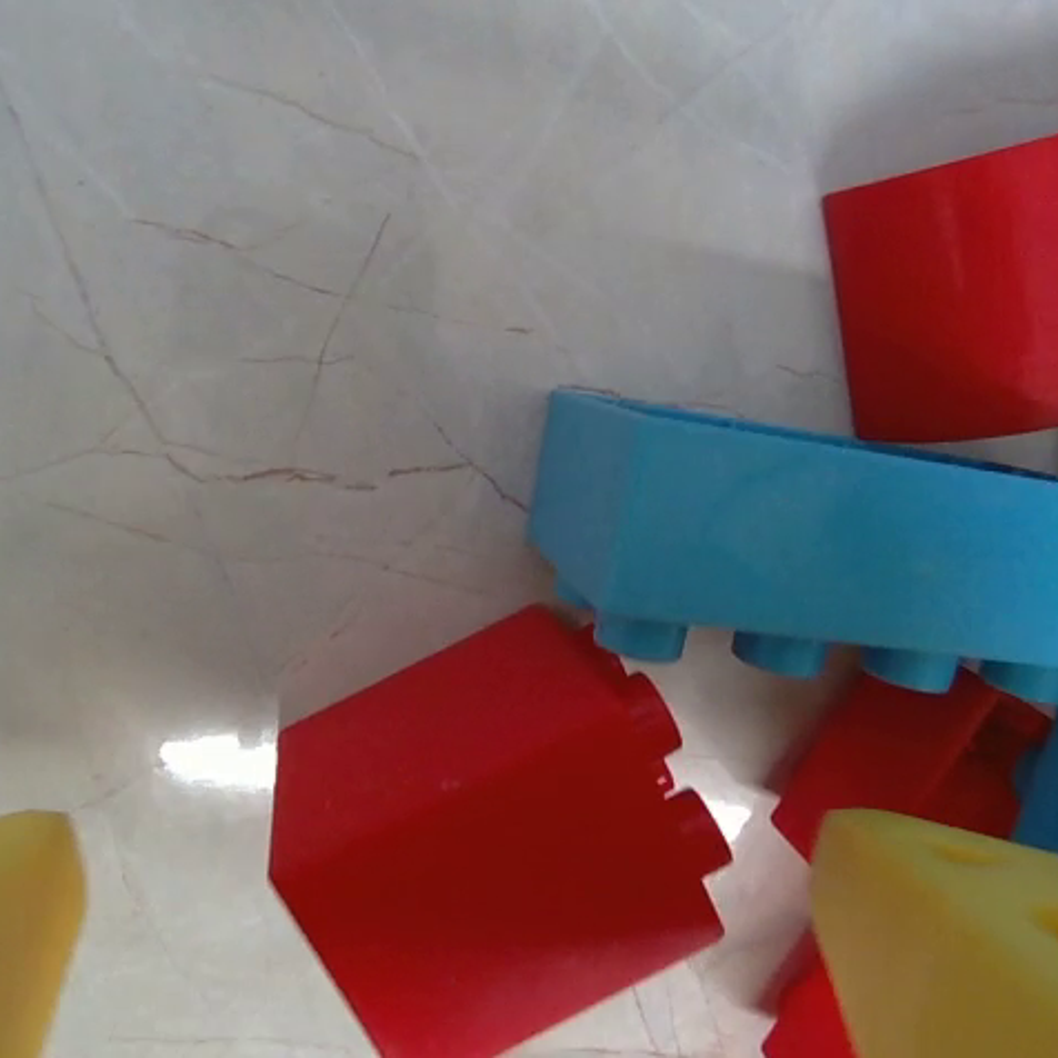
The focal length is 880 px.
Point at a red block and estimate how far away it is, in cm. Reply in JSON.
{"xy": [487, 859], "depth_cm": 8.5}
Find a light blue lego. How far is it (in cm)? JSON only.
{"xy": [676, 518], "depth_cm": 8.1}
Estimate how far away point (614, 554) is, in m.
0.08
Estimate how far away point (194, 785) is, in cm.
11.3
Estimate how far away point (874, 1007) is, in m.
0.08
